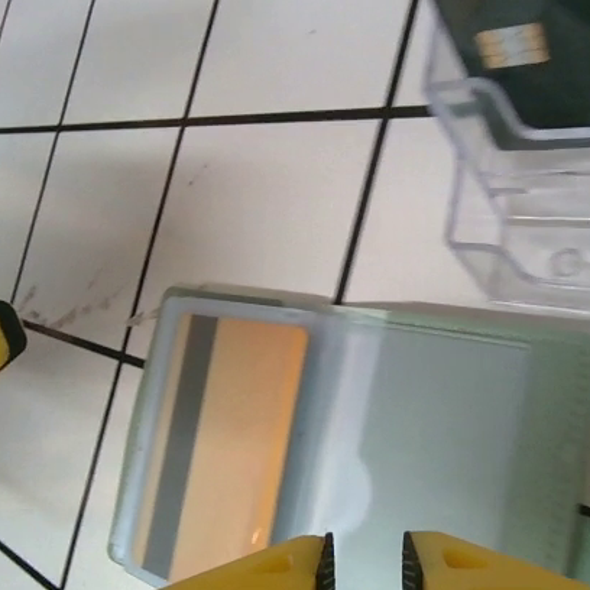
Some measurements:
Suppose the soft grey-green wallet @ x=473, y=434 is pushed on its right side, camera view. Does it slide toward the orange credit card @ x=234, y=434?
yes

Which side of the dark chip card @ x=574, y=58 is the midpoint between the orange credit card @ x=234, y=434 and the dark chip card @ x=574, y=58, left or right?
left

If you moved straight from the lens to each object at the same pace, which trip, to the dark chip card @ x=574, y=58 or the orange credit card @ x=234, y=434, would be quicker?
the dark chip card

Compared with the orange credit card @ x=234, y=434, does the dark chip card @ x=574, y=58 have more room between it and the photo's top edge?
no

